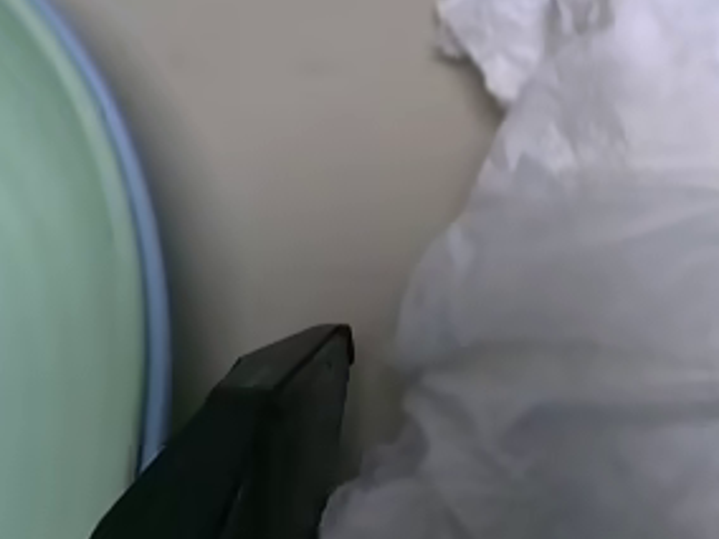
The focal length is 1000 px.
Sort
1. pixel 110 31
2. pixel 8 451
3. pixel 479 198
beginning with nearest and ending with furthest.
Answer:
pixel 479 198
pixel 8 451
pixel 110 31

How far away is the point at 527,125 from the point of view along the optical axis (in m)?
0.12

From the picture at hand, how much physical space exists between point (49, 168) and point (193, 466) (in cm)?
6.5

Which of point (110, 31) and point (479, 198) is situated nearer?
point (479, 198)

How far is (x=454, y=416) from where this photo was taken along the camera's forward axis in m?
0.10

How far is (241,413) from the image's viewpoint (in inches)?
3.89

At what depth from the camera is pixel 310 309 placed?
145 millimetres

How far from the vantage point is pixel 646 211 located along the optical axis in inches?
4.19

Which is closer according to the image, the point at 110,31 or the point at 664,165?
the point at 664,165

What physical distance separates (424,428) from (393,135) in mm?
59

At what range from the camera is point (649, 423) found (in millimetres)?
96

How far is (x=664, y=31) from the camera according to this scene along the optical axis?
0.11 meters

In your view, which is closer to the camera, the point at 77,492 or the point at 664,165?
the point at 664,165

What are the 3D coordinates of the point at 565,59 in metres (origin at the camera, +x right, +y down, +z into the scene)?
(0.026, -0.026, 0.122)

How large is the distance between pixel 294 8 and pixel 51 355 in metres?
0.07

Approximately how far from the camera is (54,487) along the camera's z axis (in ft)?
0.43

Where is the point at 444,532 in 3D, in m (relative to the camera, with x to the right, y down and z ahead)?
(0.009, 0.028, 0.107)

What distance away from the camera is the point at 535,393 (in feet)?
0.33

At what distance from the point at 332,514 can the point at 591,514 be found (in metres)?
0.03

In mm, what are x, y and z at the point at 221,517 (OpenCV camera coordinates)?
(-11, 20, 85)

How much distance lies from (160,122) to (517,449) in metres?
0.09

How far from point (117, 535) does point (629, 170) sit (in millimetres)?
65

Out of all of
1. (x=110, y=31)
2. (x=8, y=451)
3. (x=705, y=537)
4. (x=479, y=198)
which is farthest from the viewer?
(x=110, y=31)
